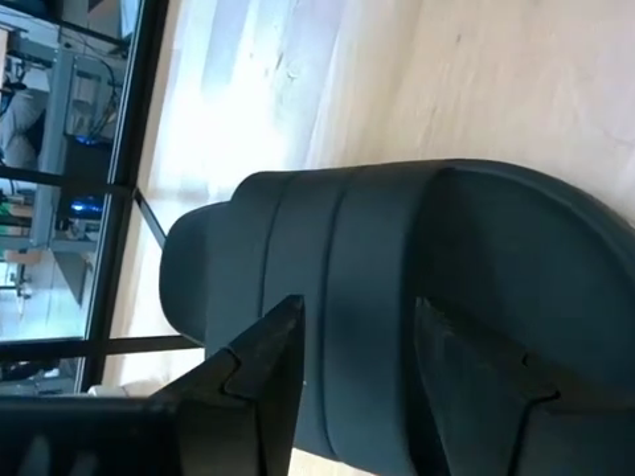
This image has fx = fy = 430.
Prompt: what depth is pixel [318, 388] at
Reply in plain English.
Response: Looks like 11.4 centimetres.

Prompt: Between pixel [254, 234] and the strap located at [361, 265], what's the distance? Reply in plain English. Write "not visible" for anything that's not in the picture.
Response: Estimated: 4.0 centimetres.

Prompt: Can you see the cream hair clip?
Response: No

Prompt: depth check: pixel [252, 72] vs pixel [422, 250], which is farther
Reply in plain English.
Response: It would be pixel [252, 72].

